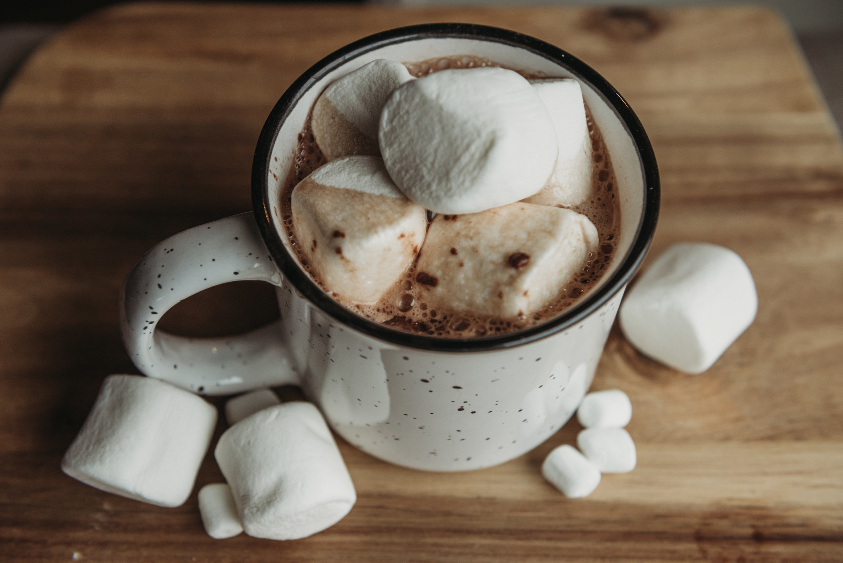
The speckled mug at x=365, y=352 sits 20 cm from the camera.
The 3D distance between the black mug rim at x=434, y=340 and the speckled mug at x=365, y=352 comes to 2 cm.
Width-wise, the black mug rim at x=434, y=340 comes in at 9 cm.
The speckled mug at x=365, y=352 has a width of 12 cm.
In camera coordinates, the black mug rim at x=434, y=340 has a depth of 19 cm.
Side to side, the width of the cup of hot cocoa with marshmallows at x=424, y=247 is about 12 cm.
